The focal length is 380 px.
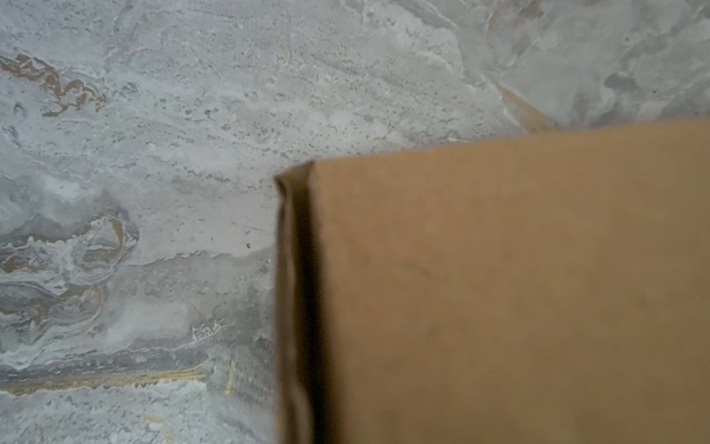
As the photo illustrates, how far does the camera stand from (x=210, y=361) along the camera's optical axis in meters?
0.155

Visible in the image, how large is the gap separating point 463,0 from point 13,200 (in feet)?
0.700

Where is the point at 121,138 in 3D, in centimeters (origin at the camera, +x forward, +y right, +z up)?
(15.8, -10.2, 3.4)

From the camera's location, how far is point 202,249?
0.519 ft

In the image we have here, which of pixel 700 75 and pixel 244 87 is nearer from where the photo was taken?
pixel 244 87

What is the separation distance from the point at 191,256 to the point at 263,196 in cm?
3.8

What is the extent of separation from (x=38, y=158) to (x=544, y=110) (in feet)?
0.728

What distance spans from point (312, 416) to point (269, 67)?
5.44 inches

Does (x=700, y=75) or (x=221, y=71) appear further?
(x=700, y=75)

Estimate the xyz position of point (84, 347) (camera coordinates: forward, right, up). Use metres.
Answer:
(0.151, -0.112, -0.048)

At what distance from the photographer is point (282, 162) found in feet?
0.539

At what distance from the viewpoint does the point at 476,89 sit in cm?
17.5

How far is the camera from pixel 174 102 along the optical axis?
162mm

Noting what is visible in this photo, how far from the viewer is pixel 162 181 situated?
159 millimetres

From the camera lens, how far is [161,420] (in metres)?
0.152

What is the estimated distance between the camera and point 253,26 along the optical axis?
168mm

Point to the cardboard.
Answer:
[588,337]
